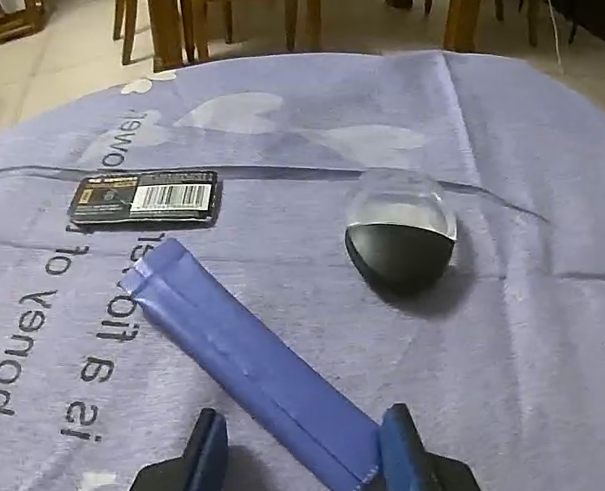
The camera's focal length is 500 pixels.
Question: Give me the direct distance from pixel (307, 66) to pixel (494, 246). (Unit: inches) Just the number.
Answer: 6.0

Question: How far is pixel (127, 312) from me, looking through this camera? (Unit: inches) Just the number.
Answer: 6.1

Question: How far is pixel (326, 81) from me, looking through this camera? (Unit: inches) Just the number.
Answer: 10.2

Question: Can you tell how far pixel (586, 70) is from the camera? (Unit: inches) Just the number.
Answer: 84.9

Question: Is pixel (307, 66) set back farther from the camera than pixel (125, 176)? Return a boolean.
Answer: true

Question: What's the camera's distance to pixel (494, 246)? (Unit: inches) Just the number.
Answer: 7.1

